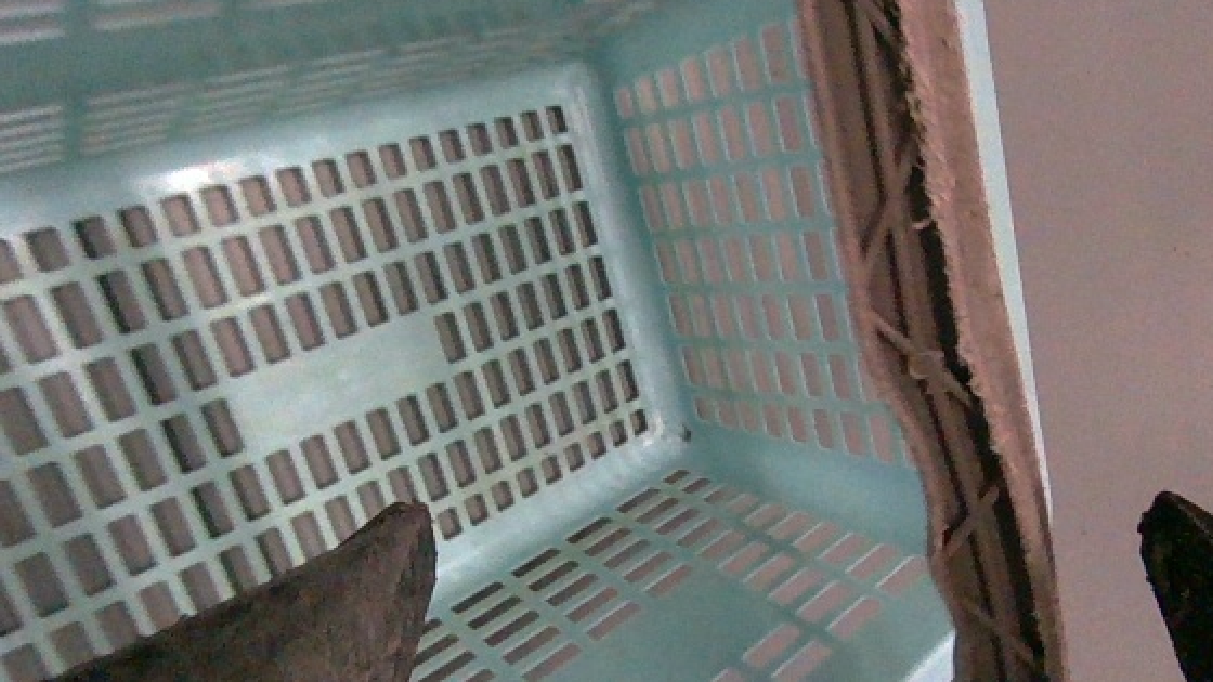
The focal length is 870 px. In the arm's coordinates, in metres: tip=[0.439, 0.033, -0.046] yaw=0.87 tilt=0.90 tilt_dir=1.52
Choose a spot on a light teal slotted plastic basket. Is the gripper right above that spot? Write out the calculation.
Light teal slotted plastic basket: at (737, 202)
Where the gripper would land: (129, 365)
Offset right in the picture ≈ 0.199 m
Offset up in the picture ≈ 0.071 m
Picture right, in the arm's axes = (cos(yaw), sin(yaw)) = (cos(0.87), sin(0.87)) = (0.645, 0.764)
Picture up, in the arm's axes = (-sin(yaw), cos(yaw)) = (-0.764, 0.645)
Move = offset right × picture right + offset up × picture up = 0.199 × (0.645, 0.764) + 0.071 × (-0.764, 0.645) = (0.074, 0.198) m
Target = tip + move = (0.439, 0.033) + (0.074, 0.198) = (0.513, 0.231) m
Distance to move = √(0.074² + 0.198²) = 0.211 m
Lined up (within 0.02 m)? 0.211 ≥ 0.02, so no
